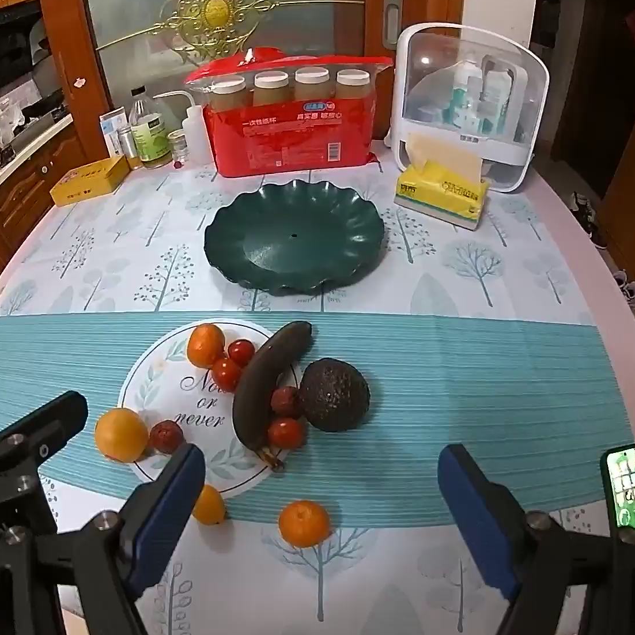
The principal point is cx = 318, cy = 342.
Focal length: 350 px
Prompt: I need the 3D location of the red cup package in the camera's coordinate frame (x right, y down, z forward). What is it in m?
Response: [-0.071, -0.381, 0.465]

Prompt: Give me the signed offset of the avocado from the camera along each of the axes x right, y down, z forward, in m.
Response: [0.011, 0.030, 0.285]

